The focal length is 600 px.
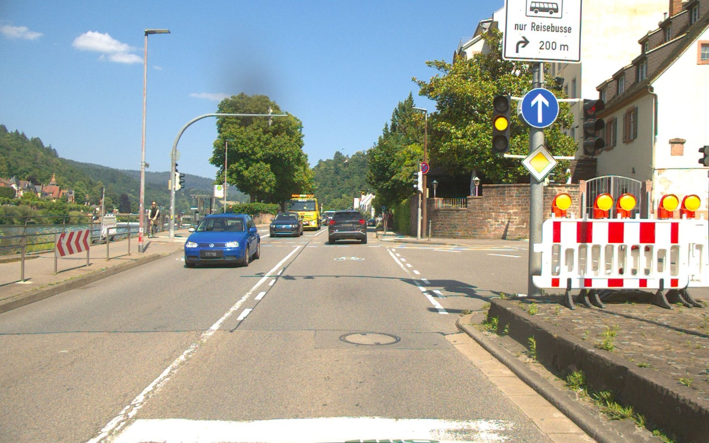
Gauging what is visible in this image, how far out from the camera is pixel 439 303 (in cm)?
1003

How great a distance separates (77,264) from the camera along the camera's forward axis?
14652 millimetres

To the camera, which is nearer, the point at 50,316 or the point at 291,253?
the point at 50,316

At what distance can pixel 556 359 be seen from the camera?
580 centimetres

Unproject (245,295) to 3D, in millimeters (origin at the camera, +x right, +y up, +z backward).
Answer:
(-2068, -1330, -10705)

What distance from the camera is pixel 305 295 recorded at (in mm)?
10806

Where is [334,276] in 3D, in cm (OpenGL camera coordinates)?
(-60, -128, -1373)

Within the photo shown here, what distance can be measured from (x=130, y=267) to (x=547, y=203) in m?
19.1

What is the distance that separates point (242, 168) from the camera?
260 ft

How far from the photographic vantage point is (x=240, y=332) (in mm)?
7511

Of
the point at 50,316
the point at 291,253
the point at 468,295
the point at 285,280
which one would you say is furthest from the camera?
the point at 291,253

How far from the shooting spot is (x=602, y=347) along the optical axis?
5.10 metres

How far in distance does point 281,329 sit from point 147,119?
14.6 meters

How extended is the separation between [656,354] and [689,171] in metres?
25.9

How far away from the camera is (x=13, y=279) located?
11.6 meters

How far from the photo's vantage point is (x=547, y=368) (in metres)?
5.77

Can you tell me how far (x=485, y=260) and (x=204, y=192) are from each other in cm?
3134

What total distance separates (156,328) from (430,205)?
24.8 meters

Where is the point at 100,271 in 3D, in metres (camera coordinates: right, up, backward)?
(-6.04, -1.19, -13.88)

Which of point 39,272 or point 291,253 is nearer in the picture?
point 39,272

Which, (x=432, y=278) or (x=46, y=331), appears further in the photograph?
(x=432, y=278)

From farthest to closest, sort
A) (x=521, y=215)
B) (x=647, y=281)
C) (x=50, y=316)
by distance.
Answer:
(x=521, y=215)
(x=50, y=316)
(x=647, y=281)

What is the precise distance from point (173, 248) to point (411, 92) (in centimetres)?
3761
